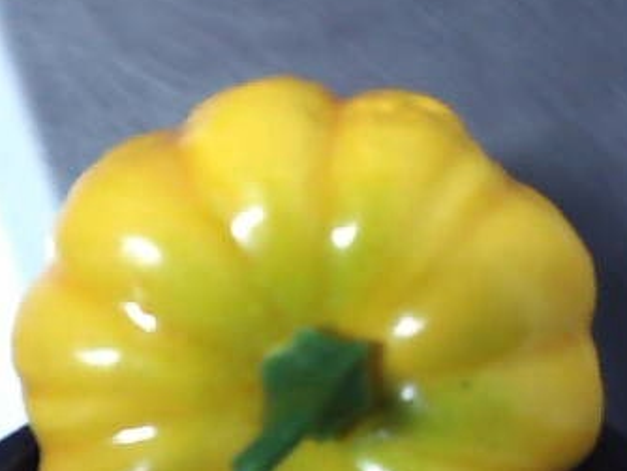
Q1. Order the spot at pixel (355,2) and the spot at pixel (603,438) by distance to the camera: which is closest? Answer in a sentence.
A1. Comparing the spot at pixel (355,2) and the spot at pixel (603,438), the smaller distance from the camera belongs to the spot at pixel (603,438).

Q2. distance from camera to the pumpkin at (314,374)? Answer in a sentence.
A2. From the lens, the pumpkin at (314,374) is about 93mm away.

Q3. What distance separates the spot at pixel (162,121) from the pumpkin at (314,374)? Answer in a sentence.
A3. The 3D distance between the spot at pixel (162,121) and the pumpkin at (314,374) comes to 130mm.

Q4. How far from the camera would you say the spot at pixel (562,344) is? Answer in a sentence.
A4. The depth of the spot at pixel (562,344) is 100mm.

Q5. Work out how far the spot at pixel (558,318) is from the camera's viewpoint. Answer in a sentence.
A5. The estimated depth of the spot at pixel (558,318) from the camera is 100mm.

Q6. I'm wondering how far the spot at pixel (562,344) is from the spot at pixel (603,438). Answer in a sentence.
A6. Going straight from the spot at pixel (603,438) to the spot at pixel (562,344) covers 17mm.

